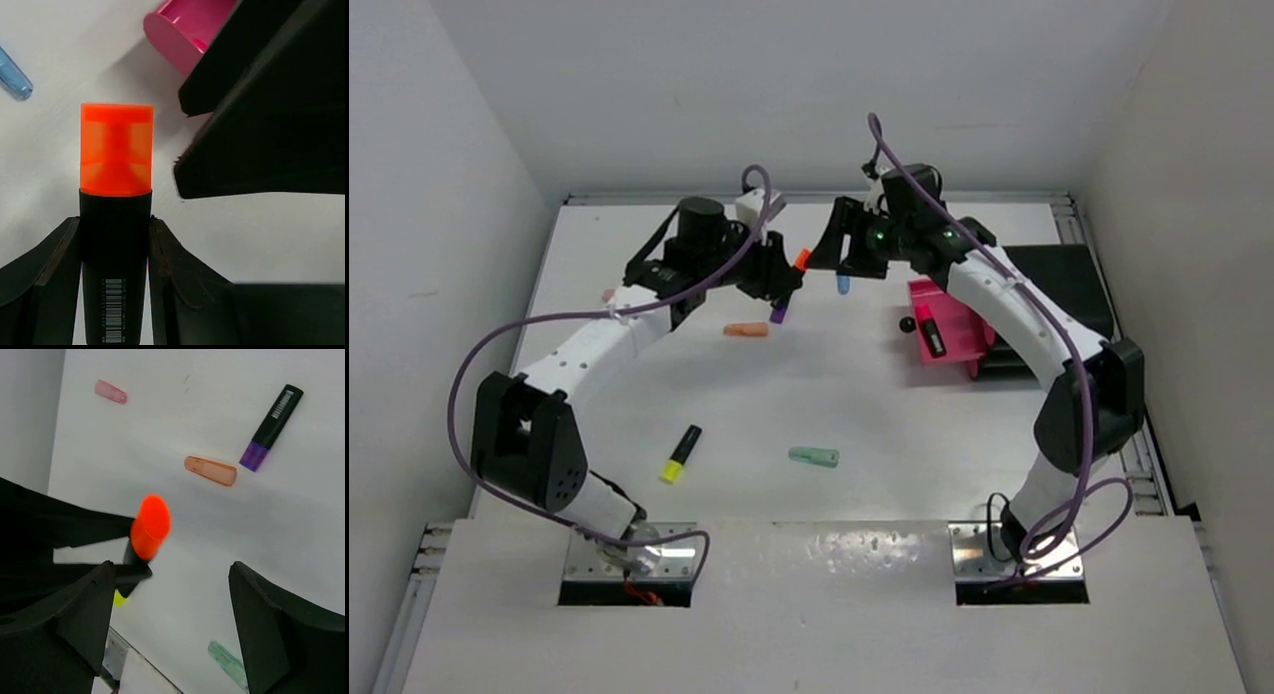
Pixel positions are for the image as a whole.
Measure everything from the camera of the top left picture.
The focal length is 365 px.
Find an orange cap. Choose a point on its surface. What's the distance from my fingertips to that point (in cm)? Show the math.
Where the fingertips would meet: pixel (112, 226), depth ≈ 14.9 cm
Orange cap: pixel (116, 150), depth ≈ 12.6 cm
Forward = object depth - fingertip depth = 12.6 - 14.9 = -2.3 cm
Right of the fingertips ≈ 0.2 cm
Down from the fingertips ≈ -2.9 cm
Straight-line distance = sqrt(forward^2 + right^2 + down^2) = sqrt((-2.3)^2 + 0.2^2 + (-2.9)^2) = 3.7 cm
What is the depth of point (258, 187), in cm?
10.5
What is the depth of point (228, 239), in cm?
41.4
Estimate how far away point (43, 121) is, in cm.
37.5
